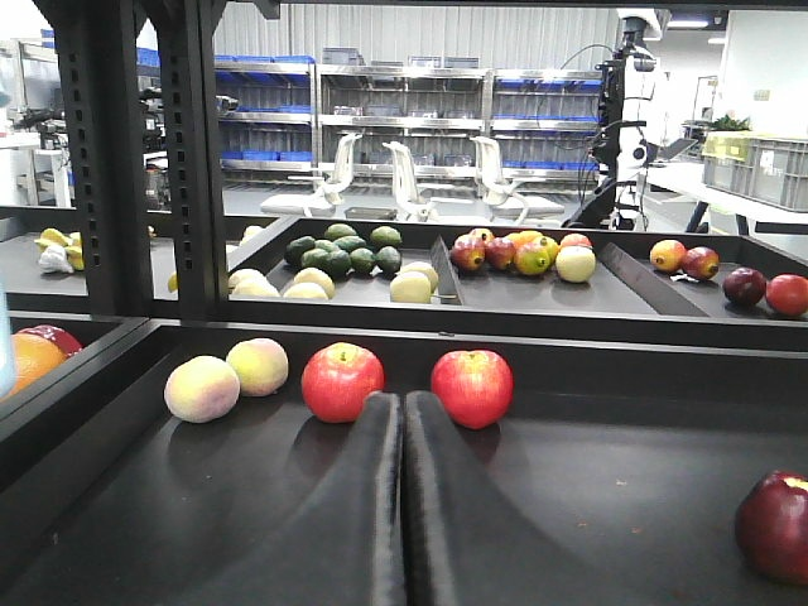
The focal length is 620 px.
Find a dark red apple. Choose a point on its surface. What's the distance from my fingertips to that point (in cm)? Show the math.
Where the fingertips would meet: pixel (401, 438), depth ≈ 12.0 cm
Dark red apple: pixel (774, 524), depth ≈ 48.3 cm
Forward = object depth - fingertip depth = 48.3 - 12.0 = 36.3 cm
Right of the fingertips ≈ 28.7 cm
Down from the fingertips ≈ 15.6 cm
Straight-line distance = sqrt(forward^2 + right^2 + down^2) = sqrt(36.3^2 + 28.7^2 + 15.6^2) = 48.8 cm
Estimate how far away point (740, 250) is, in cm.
152.3
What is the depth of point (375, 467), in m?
0.088
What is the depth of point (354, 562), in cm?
6.5
